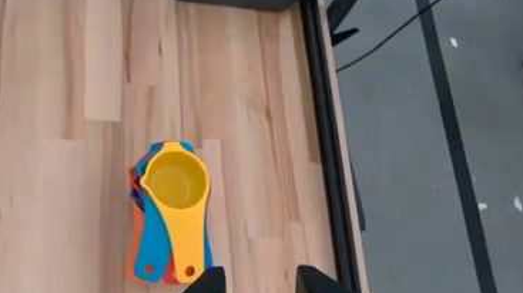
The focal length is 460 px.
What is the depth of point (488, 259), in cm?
166.2
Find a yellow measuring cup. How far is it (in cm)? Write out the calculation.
Position in the image: (175, 179)
Edges: (162, 147), (204, 259)
Span in pixels = sqrt((204 - 162)**2 + (259 - 147)**2) = 120 px
Physical span ~ 12.1 cm
Depth = focal length * physical span / span in pixels = 460 * 12.1 / 120 = 46.4 cm
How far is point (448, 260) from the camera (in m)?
1.618
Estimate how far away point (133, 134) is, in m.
0.540
